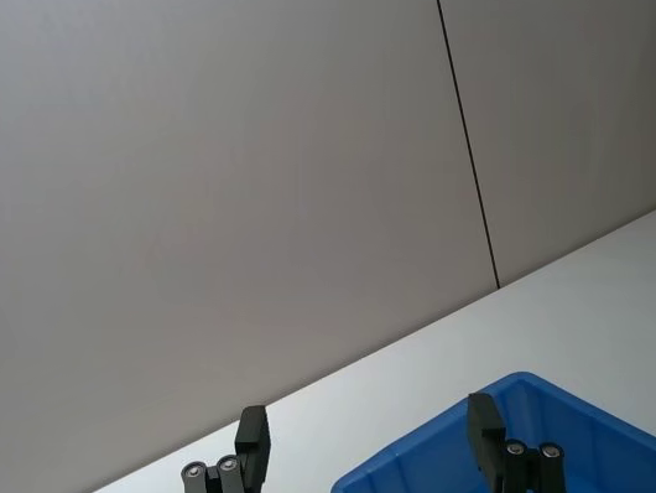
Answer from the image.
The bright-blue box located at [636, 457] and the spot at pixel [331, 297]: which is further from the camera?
the spot at pixel [331, 297]
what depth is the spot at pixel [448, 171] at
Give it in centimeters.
61.2 cm
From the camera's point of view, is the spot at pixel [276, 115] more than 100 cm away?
no
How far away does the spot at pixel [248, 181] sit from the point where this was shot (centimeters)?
52.0 cm
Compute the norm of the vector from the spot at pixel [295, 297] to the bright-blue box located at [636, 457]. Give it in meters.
0.361 m
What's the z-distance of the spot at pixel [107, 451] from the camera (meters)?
0.505 m
